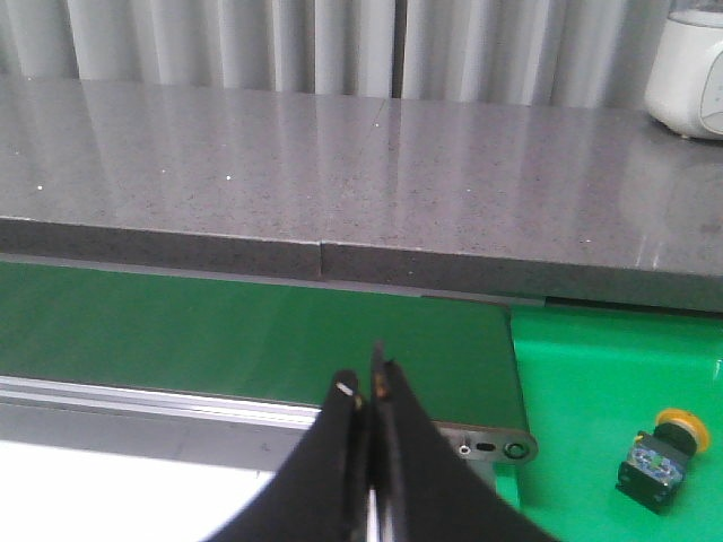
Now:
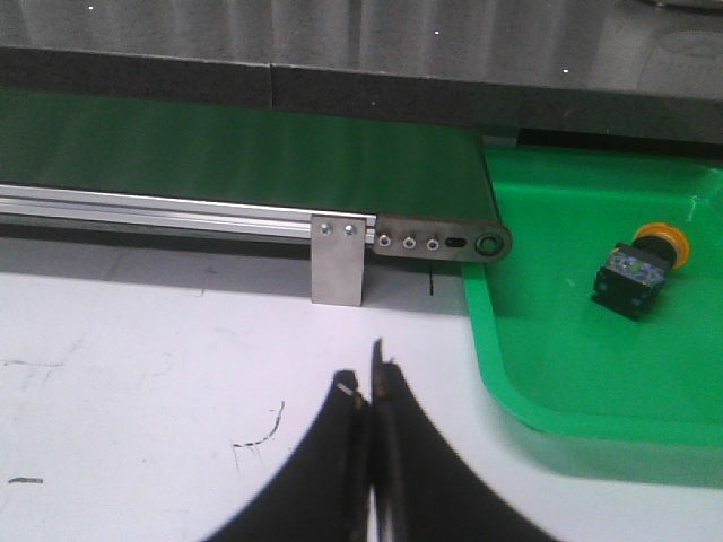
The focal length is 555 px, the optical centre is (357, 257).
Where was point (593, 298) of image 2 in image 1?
[618, 487]
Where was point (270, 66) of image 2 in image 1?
[320, 243]
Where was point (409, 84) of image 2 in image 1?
[443, 258]
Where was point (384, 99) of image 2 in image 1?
[420, 270]
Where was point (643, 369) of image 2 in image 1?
out of view
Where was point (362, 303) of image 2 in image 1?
hidden
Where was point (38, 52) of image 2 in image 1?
[122, 231]
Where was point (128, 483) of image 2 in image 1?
out of view
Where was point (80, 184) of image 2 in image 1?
[160, 385]
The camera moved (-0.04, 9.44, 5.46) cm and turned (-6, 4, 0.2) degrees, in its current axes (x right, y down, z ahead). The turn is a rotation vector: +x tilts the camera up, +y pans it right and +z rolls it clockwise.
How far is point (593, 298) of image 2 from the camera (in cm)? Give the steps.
Match in image 1: (618, 487)
Lens distortion: small
Corrected for the turn = (618, 487) rotated by (6, -4, -0.2) degrees = (564, 415)
Shift in y = 415 − 298 = 117 px
Pixels from centre = 415 − 257 = 158 px
Depth = (focal length × move down − pixels from centre × move ahead) ÷ shift = (555 × 9.44 − 158 × 5.46) ÷ 117 = (5239.2 − 862.68) ÷ 117 = 4376.52 ÷ 117 = 37.4 cm
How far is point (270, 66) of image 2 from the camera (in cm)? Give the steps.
Match in image 1: (320, 243)
Lens distortion: small
Corrected for the turn = (320, 243) rotated by (6, -4, -0.2) degrees = (280, 184)
Shift in y = 184 − 66 = 118 px
Pixels from centre = 184 − 257 = -73 px
Depth = (focal length × move down − pixels from centre × move ahead) ÷ shift = (555 × 9.44 − (-73) × 5.46) ÷ 118 = (5239.2 − (-398.58)) ÷ 118 = 5637.78 ÷ 118 = 47.8 cm
